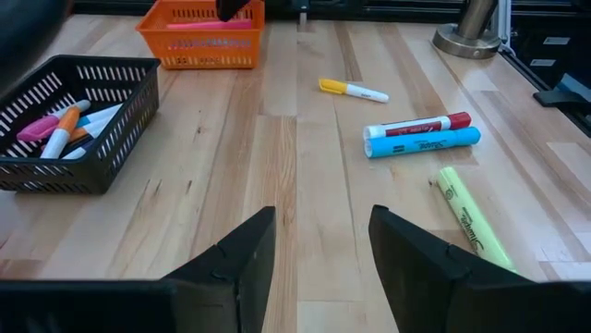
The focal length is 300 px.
Prompt: Is the pink marker near (x=40, y=129) leftward or rightward of the gripper?
A: right
B: left
Response: B

Prompt: How does the arm need to move the fingertips, in the gripper frame, to reach the black basket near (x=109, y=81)?
A: 212 mm left, 35 mm up and 232 mm forward
B: 212 mm left, 35 mm down and 232 mm forward
C: 212 mm right, 35 mm down and 232 mm forward
D: 212 mm right, 35 mm up and 232 mm forward
Response: A

Prompt: Need the left-right offset of the yellow-green highlighter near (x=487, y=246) wrt the fingertips.
A: 123 mm left
B: 123 mm right
Response: B

Prompt: Fingertips to the blue marker near (x=389, y=146): how far?
A: 302 mm
B: 123 mm
C: 78 mm
D: 193 mm
Response: D

Prompt: Do I correct left or right to get aligned with the red-capped marker near (x=452, y=121)?
A: left
B: right
Response: B

